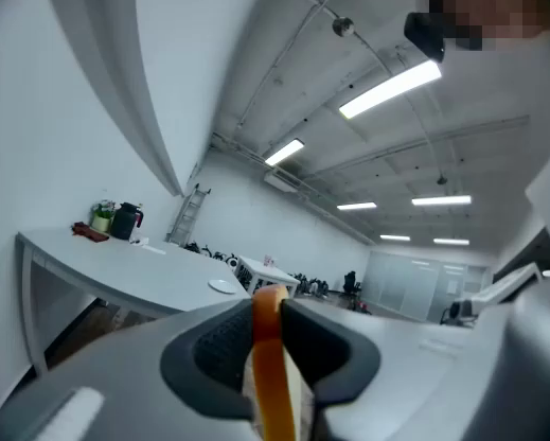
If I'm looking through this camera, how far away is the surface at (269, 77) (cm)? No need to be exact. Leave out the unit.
181

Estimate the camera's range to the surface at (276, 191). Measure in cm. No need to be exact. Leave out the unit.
482

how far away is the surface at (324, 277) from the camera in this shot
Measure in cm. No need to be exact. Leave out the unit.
555

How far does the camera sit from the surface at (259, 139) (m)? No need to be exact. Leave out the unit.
3.35

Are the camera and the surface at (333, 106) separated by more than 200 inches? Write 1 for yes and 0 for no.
0

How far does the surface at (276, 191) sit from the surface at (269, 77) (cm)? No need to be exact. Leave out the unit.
321

